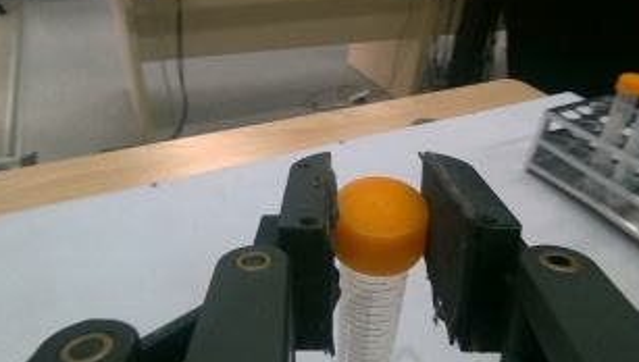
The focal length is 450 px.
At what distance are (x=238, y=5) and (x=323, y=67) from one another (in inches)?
37.69

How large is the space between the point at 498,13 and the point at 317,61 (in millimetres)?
1160

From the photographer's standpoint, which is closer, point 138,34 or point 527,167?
point 527,167

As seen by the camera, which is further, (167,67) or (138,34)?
(167,67)

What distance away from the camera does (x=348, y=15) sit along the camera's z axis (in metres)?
1.66

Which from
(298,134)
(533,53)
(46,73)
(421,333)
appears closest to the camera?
(421,333)

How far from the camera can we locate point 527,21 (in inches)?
54.59

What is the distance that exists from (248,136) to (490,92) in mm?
386

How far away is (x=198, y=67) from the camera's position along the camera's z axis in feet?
7.61

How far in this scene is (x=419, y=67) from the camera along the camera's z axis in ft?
6.19

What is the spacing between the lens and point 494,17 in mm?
1487

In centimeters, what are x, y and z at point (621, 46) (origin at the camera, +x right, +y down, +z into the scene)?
(75.7, -33.7, 110.9)

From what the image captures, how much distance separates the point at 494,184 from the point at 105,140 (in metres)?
1.60

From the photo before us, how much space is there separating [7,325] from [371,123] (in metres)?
0.43

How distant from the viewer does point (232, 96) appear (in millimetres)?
2068

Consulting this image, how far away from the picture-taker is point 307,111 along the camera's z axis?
198.2 centimetres

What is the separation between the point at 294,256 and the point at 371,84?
86.77 inches

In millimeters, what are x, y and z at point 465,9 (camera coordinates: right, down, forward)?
(489, -576, 1503)

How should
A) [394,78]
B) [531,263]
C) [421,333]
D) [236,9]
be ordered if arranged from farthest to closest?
[394,78] → [236,9] → [421,333] → [531,263]

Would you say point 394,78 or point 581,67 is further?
point 394,78

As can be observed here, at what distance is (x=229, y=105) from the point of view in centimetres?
200.4

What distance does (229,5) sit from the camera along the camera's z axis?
147.6 cm

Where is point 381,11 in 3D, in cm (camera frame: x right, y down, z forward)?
(23.6, -63.9, 170.1)
